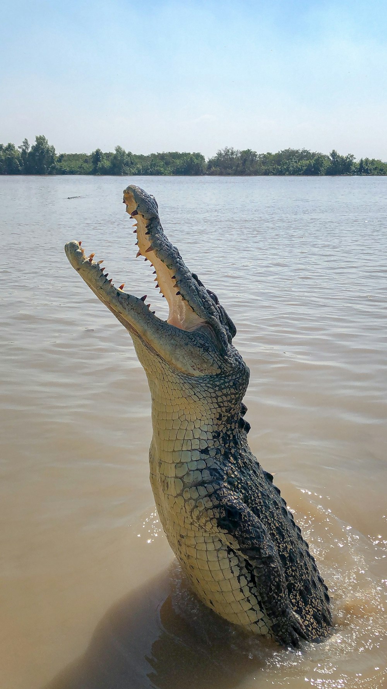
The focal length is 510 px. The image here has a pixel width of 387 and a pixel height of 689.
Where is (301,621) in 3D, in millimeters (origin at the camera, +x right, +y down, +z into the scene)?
(514, 1313, 2424)

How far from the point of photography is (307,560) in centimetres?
258

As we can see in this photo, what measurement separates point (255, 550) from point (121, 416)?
2.33 metres

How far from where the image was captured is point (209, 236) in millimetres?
14719

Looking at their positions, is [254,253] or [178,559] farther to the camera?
[254,253]

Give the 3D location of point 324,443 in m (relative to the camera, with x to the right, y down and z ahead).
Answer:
(1.08, 0.81, 4.21)

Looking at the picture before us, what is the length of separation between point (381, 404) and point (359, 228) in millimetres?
13545

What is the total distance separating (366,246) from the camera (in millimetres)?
13117

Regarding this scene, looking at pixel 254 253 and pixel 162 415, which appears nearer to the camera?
pixel 162 415

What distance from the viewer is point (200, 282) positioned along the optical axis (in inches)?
101

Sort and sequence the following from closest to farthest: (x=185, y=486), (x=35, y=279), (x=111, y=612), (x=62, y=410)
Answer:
1. (x=185, y=486)
2. (x=111, y=612)
3. (x=62, y=410)
4. (x=35, y=279)

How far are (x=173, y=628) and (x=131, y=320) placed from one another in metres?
1.54

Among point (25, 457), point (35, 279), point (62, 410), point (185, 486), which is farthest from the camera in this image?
point (35, 279)

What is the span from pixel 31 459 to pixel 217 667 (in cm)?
193

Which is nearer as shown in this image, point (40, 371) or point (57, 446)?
point (57, 446)

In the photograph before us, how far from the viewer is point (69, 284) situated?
842 centimetres

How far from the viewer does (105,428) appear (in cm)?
413

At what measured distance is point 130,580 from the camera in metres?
2.81

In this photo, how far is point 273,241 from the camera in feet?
46.3

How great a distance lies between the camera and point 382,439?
420 cm

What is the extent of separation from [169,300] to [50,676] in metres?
1.79

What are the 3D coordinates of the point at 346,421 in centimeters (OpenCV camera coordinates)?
(133, 67, 445)

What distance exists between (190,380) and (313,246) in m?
11.6
